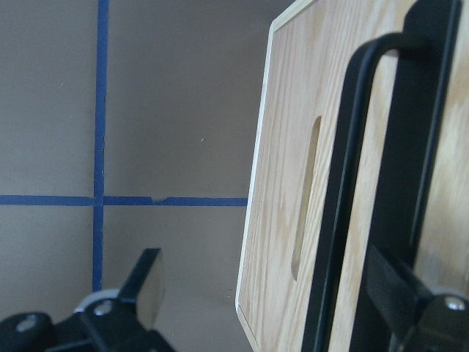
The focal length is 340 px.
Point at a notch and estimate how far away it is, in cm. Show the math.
Pixel: (307, 199)
Opposite edges: (293, 277), (317, 116)
Size in the image = sqrt((317 - 293)**2 + (277 - 116)**2) = 163 px
True size ~ 12.1 cm
Distance = focal length * true size / size in the image = 340 * 12.1 / 163 = 25.2 cm
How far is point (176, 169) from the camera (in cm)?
37.7
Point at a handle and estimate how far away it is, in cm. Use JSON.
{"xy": [344, 213], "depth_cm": 14.0}
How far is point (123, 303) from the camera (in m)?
0.10
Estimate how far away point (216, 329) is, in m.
0.42
